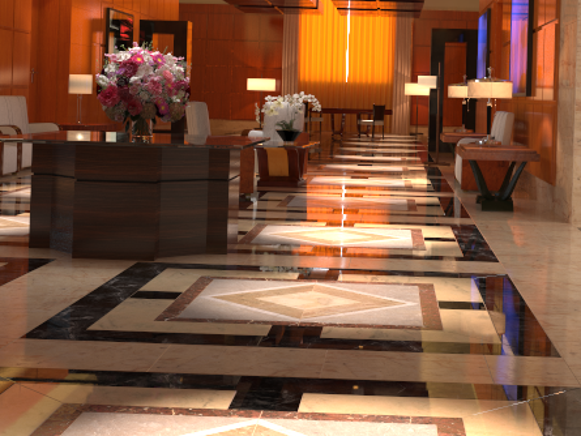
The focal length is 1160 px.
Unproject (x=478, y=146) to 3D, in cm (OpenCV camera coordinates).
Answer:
(187, -70, 1141)

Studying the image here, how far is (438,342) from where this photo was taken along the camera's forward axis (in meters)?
5.13

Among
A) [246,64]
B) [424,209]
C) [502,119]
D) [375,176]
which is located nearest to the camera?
[424,209]

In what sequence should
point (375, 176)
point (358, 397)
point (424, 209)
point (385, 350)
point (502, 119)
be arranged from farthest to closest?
point (375, 176) → point (502, 119) → point (424, 209) → point (385, 350) → point (358, 397)

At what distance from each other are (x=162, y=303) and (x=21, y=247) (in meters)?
2.27

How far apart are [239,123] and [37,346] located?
99.6 feet

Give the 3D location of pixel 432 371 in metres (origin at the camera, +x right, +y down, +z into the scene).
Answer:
(0.56, 0.60, 4.60)

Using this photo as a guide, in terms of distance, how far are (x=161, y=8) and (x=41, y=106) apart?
26.7 ft

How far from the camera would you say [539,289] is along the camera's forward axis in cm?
661

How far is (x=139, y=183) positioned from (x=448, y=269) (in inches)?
79.2

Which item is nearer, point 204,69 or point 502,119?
point 502,119

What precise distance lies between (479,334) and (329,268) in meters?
2.04

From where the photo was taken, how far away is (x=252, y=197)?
39.2ft

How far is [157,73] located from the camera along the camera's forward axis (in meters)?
7.77

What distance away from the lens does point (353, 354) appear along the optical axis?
487 centimetres

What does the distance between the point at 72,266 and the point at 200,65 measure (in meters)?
28.4

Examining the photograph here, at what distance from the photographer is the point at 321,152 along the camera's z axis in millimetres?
21879

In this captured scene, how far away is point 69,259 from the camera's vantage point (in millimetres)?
7397

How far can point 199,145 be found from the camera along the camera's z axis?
714cm

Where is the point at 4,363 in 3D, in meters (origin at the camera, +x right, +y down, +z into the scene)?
(-1.09, 0.55, 4.62)

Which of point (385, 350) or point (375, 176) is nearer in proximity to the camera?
point (385, 350)

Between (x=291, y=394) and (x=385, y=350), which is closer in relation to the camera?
(x=291, y=394)

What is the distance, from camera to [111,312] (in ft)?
18.6
